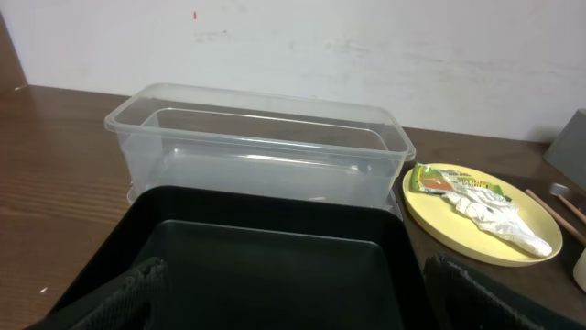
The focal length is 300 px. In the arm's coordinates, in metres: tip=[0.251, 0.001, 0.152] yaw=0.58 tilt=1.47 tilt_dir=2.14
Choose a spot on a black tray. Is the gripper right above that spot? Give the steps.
Black tray: pixel (354, 289)
Where the gripper would land: below the picture
Gap right in the picture ≈ 0.078 m
Gap up in the picture ≈ 0.112 m
Picture right, in the arm's axes = (cos(yaw), sin(yaw)) = (cos(0.58), sin(0.58)) = (0.836, 0.548)
Picture up, in the arm's axes = (-sin(yaw), cos(yaw)) = (-0.548, 0.836)
Move = gap right × picture right + gap up × picture up = 0.078 × (0.836, 0.548) + 0.112 × (-0.548, 0.836) = (0.004, 0.136) m
Target = tip + move = (0.251, 0.001) + (0.004, 0.136) = (0.255, 0.137) m
Length of the move = √(0.004² + 0.136²) = 0.136 m
Lined up (within 0.02 m)? 0.136 ≥ 0.02, so no
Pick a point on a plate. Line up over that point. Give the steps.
Plate: pixel (449, 225)
Where the gripper would land: below the picture
Gap right in the picture ≈ 0.212 m
Gap up in the picture ≈ 0.208 m
Picture right, in the arm's axes = (cos(yaw), sin(yaw)) = (cos(0.58), sin(0.58)) = (0.836, 0.548)
Picture up, in the arm's axes = (-sin(yaw), cos(yaw)) = (-0.548, 0.836)
Move = gap right × picture right + gap up × picture up = 0.212 × (0.836, 0.548) + 0.208 × (-0.548, 0.836) = (0.063, 0.290) m
Target = tip + move = (0.251, 0.001) + (0.063, 0.290) = (0.314, 0.291) m
Length of the move = √(0.063² + 0.290²) = 0.297 m
Lined up before the move (within 0.02 m)? 0.297 ≥ 0.02, so no
